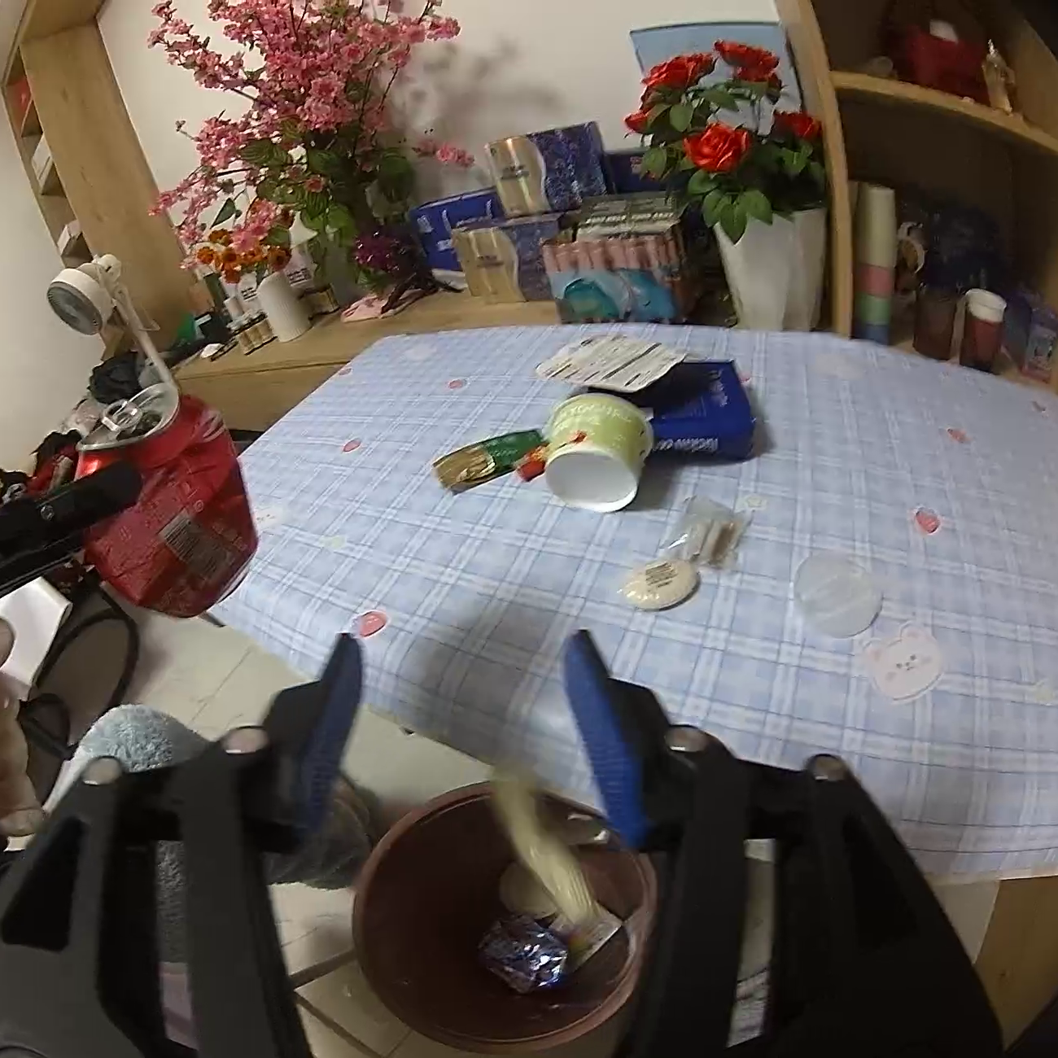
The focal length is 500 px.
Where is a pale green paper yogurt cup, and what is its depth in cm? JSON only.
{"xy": [596, 435], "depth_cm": 35.0}
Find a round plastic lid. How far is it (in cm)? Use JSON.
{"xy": [837, 596], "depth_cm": 26.8}
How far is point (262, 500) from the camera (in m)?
0.577
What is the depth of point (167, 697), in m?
1.044
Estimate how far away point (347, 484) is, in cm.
54.1
